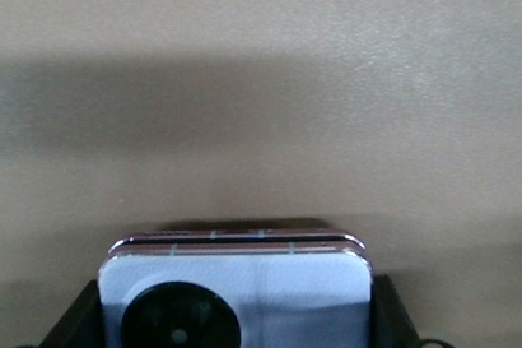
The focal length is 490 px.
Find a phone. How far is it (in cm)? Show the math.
Location: (234, 321)
Endpoints: (105, 323), (369, 323)
Apparent size = 369 - 105 = 264 px
Physical size: about 7.2 cm
Depth = focal length * physical size / apparent size = 490 * 7.2 / 264 = 13.4 cm
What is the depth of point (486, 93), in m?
0.156
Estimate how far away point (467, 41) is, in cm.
15.5
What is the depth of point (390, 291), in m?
0.141
